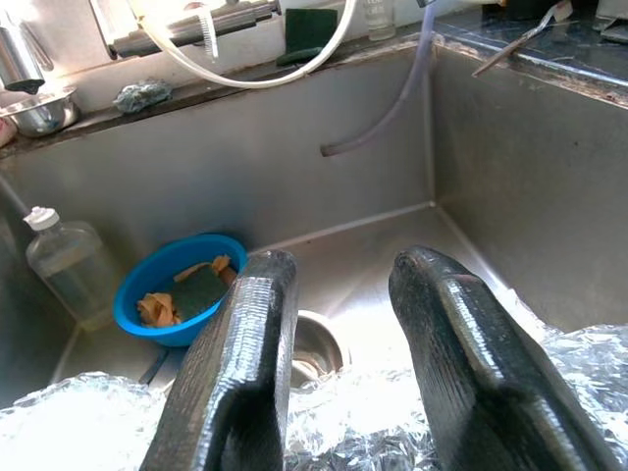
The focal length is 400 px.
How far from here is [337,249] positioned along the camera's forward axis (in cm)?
51.4

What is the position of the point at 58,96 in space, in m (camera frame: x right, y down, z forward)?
(-0.284, -0.154, 0.425)

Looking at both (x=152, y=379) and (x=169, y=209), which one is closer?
(x=152, y=379)

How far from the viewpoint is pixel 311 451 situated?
103mm

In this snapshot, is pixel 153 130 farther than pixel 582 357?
Yes

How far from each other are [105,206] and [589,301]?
0.511 m

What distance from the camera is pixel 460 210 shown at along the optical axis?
0.472 m

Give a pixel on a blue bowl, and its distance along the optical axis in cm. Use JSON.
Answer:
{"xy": [178, 288], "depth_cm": 48.9}

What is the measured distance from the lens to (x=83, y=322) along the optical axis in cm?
48.1

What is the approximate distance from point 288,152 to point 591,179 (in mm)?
316

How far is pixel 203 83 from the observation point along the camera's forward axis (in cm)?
44.5

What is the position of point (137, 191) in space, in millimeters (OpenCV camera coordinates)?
(-220, -54, 477)

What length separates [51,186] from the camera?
45.5cm

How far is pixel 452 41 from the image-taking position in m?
0.391

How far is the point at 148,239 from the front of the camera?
51.4cm

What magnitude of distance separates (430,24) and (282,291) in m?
0.447

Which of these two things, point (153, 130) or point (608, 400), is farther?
point (153, 130)
